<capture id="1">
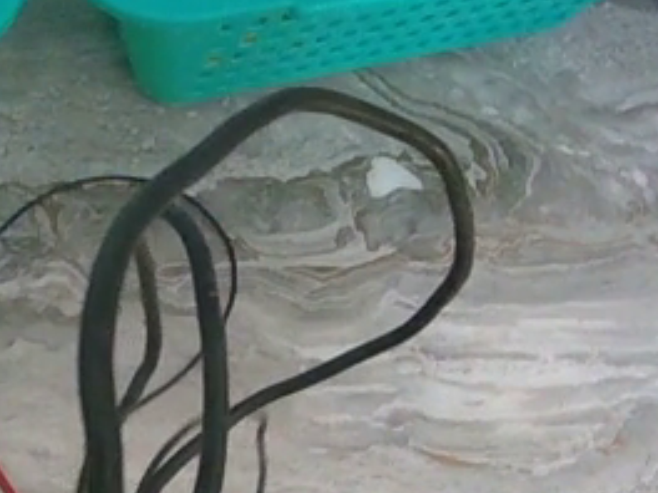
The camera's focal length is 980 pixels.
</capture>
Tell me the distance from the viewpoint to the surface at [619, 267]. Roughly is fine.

16 in

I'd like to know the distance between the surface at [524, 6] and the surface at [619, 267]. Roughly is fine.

4 in

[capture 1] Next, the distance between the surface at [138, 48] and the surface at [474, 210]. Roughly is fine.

6 in

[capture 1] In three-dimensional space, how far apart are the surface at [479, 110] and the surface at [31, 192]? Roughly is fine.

7 in

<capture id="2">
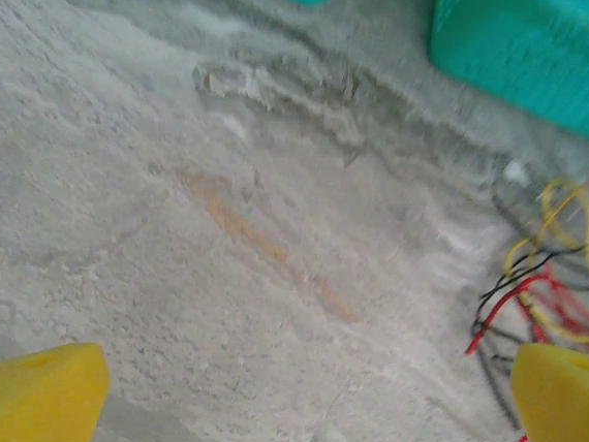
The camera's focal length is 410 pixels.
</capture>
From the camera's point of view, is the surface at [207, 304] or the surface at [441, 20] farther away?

the surface at [441, 20]

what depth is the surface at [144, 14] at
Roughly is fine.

9 in

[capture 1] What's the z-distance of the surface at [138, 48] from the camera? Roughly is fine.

13 in

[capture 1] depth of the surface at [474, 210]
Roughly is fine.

16 in

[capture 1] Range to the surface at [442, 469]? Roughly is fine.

14 in

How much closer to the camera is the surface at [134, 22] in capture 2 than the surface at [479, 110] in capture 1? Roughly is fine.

8 in

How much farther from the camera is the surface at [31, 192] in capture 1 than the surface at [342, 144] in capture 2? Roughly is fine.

5 in

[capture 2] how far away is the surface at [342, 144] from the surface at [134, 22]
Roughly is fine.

5 in

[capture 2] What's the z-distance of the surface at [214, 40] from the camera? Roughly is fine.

9 in

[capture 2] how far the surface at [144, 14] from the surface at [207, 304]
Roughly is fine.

6 in

